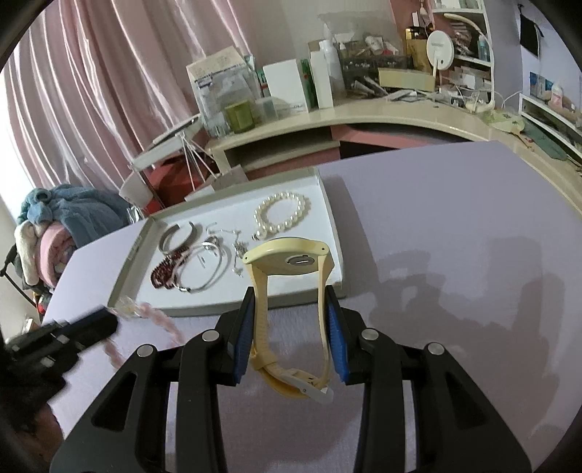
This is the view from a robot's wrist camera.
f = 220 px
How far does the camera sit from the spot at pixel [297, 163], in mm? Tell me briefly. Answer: The depth at the spot at pixel [297, 163] is 680mm.
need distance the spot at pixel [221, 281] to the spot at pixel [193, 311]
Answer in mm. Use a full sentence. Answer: The direct distance between the spot at pixel [221, 281] and the spot at pixel [193, 311] works out to 48mm.
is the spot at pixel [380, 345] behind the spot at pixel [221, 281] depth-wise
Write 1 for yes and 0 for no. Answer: 0
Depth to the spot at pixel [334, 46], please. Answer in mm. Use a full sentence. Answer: The distance between the camera and the spot at pixel [334, 46] comes out to 605mm.
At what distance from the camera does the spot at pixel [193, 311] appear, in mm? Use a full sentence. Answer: Looking through the camera, the spot at pixel [193, 311] is about 196mm away.
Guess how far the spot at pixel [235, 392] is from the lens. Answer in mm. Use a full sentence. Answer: The spot at pixel [235, 392] lies at roughly 147mm from the camera.
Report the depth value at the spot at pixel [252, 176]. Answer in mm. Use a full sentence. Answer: The image puts the spot at pixel [252, 176] at a depth of 685mm.
